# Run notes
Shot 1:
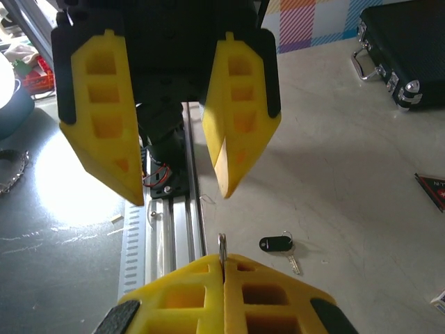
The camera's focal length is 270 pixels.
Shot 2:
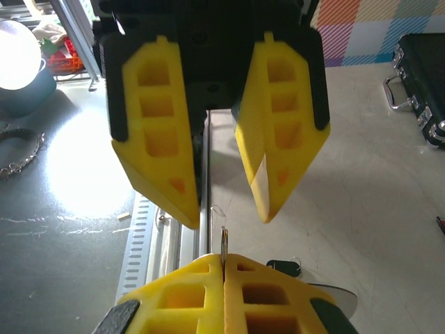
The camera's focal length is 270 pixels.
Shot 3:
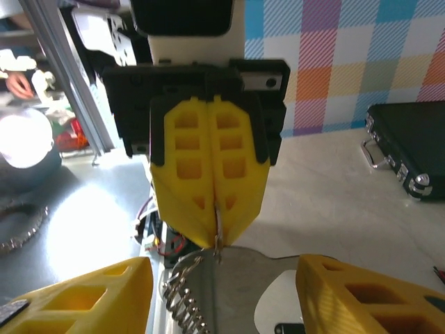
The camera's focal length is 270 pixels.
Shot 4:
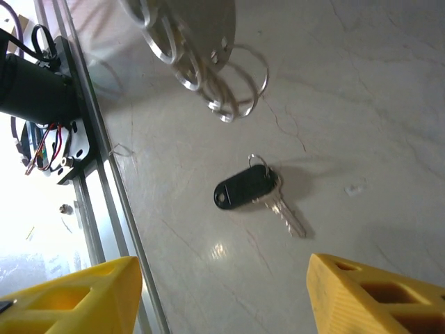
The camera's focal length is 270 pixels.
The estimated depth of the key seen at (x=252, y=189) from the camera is 18.5 cm.
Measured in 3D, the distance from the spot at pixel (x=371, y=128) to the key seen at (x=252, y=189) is 8.1 cm.
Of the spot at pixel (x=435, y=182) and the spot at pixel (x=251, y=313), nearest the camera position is the spot at pixel (x=435, y=182).
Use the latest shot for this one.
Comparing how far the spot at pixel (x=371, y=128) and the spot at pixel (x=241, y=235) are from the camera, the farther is the spot at pixel (x=241, y=235).
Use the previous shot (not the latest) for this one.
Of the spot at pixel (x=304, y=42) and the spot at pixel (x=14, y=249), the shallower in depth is the spot at pixel (x=14, y=249).
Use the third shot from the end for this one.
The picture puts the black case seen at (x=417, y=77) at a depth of 53.2 cm.
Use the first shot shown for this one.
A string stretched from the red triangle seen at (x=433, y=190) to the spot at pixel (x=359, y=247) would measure 15.0 cm.
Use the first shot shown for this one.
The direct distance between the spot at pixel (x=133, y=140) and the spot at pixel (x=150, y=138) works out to 33.9 cm.
